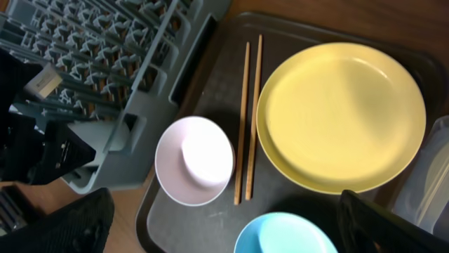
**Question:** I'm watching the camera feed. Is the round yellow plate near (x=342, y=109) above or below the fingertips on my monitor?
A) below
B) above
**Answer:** B) above

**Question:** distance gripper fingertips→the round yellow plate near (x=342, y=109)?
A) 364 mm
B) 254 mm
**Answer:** B) 254 mm

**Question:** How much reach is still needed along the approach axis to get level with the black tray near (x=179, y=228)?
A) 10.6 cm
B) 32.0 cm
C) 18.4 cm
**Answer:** C) 18.4 cm

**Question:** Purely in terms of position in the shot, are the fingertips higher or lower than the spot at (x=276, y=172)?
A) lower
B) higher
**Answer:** A) lower

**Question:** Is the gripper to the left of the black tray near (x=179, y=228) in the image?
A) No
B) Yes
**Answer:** A) No

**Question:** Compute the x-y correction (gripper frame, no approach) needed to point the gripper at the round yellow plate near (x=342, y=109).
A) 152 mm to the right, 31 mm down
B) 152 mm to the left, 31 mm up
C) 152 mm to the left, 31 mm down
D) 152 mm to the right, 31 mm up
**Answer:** A) 152 mm to the right, 31 mm down

